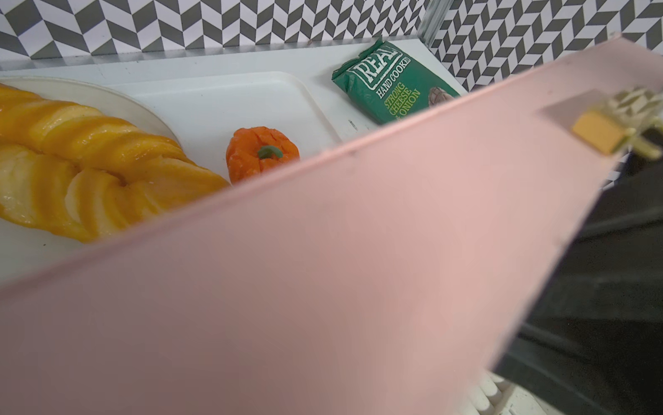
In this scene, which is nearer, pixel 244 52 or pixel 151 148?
pixel 151 148

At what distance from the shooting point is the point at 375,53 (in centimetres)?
45.6

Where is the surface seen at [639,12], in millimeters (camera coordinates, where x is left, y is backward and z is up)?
(-446, -382, 266)

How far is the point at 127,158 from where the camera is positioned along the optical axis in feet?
0.718

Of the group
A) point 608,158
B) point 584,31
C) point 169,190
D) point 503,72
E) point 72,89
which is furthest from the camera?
point 503,72

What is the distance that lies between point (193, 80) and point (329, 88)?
187 mm

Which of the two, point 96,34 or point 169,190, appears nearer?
point 169,190

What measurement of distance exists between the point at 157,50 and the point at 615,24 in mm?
661

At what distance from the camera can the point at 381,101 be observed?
419 millimetres

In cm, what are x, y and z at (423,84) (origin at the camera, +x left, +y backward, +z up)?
(-15.6, -46.3, 19.2)

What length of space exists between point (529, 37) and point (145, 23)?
612 millimetres

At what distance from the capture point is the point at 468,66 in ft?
1.992

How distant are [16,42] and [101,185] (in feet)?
0.774

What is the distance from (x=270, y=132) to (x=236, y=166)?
0.053 metres

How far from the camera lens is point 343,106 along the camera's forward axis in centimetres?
42.5

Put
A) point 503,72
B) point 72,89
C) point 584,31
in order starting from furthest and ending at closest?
point 503,72 > point 584,31 > point 72,89

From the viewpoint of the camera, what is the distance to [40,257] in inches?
8.86

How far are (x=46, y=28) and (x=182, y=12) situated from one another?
0.131 meters

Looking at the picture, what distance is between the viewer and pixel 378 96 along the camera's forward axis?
41.9 centimetres

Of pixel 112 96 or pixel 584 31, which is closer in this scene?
pixel 112 96

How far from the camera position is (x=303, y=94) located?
407 millimetres

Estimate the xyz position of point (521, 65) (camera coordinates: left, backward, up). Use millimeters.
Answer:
(-369, -525, 258)

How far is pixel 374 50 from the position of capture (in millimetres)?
474
